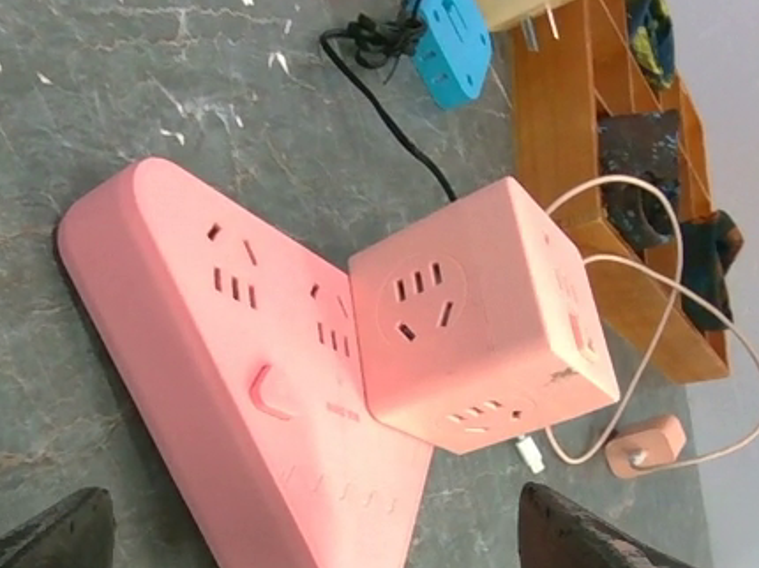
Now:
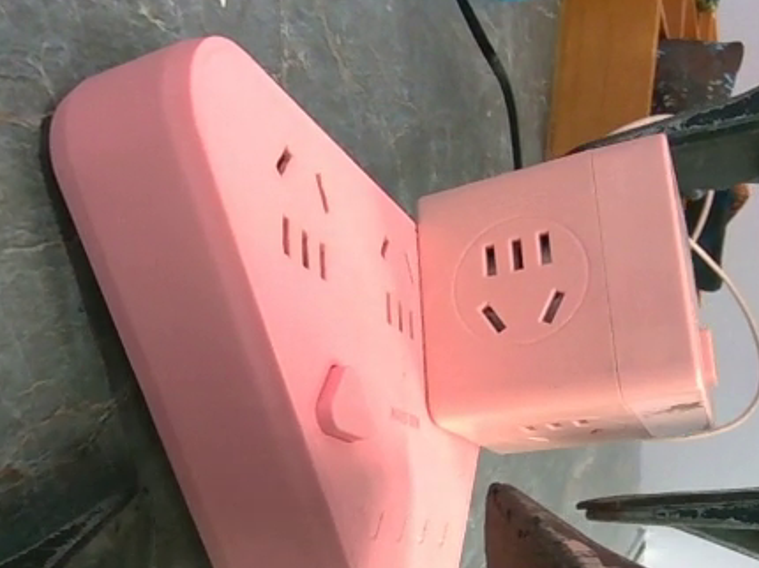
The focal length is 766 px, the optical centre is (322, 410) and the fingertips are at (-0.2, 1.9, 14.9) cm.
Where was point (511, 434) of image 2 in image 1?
[447, 427]
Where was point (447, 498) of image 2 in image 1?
[395, 478]
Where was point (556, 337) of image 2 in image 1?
[450, 335]
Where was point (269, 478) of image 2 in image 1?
[222, 448]
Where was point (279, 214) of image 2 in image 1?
[211, 265]
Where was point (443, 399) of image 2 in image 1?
[379, 400]
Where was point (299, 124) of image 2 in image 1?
[225, 208]
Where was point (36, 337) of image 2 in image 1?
[58, 369]
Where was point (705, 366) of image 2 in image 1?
[576, 342]
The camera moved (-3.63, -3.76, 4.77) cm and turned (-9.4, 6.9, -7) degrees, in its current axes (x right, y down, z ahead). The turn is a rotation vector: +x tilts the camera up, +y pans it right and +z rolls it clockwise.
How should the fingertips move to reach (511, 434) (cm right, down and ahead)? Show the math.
Match in image 1: (447, 427)
Lens distortion: small
Corrected for the turn = (447, 427) rotated by (9.4, -6.9, 7) degrees = (359, 311)
Disparity in x = 359 − 511 = -152 px
Pixels from centre = 359 − 322 = 37 px
Depth = (focal length × move right − pixels from centre × move ahead) / disparity = (766 × (-3.63) − 37 × 4.77) / (-152) = (-2780.58 − 176.49) / (-152) = -2957.07 / (-152) = 19.5 cm
Right of the camera = (x − centre x) × depth / focal length = (511 − 322) × 19.5 / 766 = 4.8 cm
Down from the camera = (y − centre y) × depth / focal length = (434 − 410) × 19.5 / 766 = 0.6 cm
Offset = (right, down, depth) − fingertips = (4.8, 0.6, 19.5) − (-0.2, 1.9, 14.9) = (5.0, -1.3, 4.6) cm
Between the fingers? no
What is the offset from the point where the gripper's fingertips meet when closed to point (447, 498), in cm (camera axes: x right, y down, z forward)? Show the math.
Match in image 1: (395, 478)
Lens distortion: small
Corrected for the turn = (395, 478) rotated by (9.4, -6.9, 7) degrees = (301, 355)
Disparity in x = 301 − 447 = -146 px
Pixels from centre = 301 − 322 = -21 px
Depth = (focal length × move right − pixels from centre × move ahead) / disparity = (766 × (-3.63) − (-21) × 4.77) / (-146) = (-2780.58 − (-100.17)) / (-146) = -2680.41 / (-146) = 18.4 cm
Right of the camera = (x − centre x) × depth / focal length = (447 − 322) × 18.4 / 766 = 3.0 cm
Down from the camera = (y − centre y) × depth / focal length = (498 − 410) × 18.4 / 766 = 2.1 cm
Offset = (right, down, depth) − fingertips = (3.0, 2.1, 18.4) − (-0.2, 1.9, 14.9) = (3.2, 0.2, 3.5) cm
Between the fingers? no
